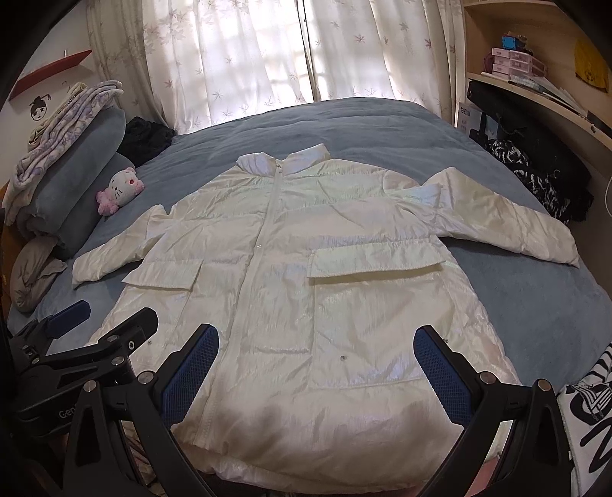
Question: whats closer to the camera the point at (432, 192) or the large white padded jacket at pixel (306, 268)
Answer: the large white padded jacket at pixel (306, 268)

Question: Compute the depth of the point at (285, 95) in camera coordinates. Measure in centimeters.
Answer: 150 cm

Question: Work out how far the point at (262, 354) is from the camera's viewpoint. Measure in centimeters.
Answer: 28 cm

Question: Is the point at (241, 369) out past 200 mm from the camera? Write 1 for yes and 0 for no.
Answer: 1

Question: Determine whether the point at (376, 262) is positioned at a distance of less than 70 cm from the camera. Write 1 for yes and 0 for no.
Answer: 1

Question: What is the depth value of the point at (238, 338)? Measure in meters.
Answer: 0.30 m

